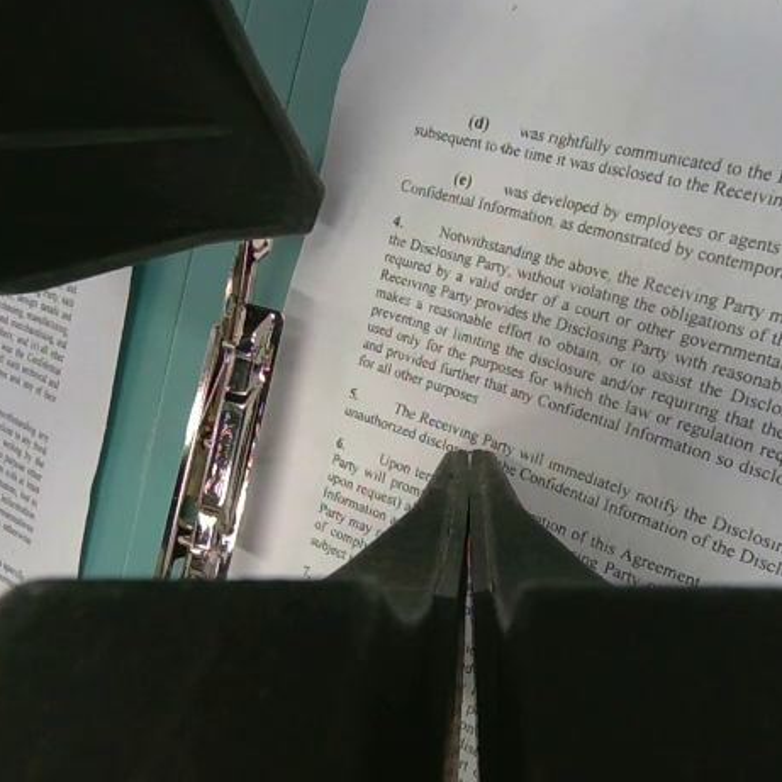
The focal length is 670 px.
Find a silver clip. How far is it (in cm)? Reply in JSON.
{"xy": [241, 357], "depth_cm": 17.1}
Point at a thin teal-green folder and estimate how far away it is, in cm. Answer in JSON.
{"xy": [301, 14], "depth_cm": 17.5}
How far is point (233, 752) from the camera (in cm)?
2.9
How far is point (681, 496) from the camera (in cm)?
13.6
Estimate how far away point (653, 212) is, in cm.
13.9
